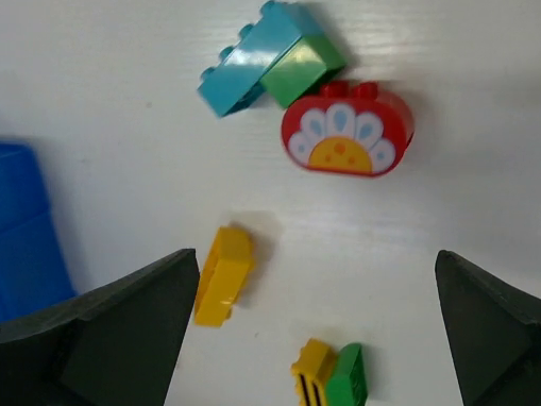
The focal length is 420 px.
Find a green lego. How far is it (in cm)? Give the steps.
Pixel: (314, 61)
Edge pixels: (274, 97), (332, 44)
Size in pixels = √((332 - 274)² + (97 - 44)²) = 79 px
Physical size ≈ 3.9 cm
Distance from the camera = focal length × physical size / size in pixels = 420 × 3.9 / 79 = 20.7 cm
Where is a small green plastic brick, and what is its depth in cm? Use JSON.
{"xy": [347, 386], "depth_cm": 26.4}
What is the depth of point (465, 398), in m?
0.119
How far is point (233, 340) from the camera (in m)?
0.322
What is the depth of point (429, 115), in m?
0.216
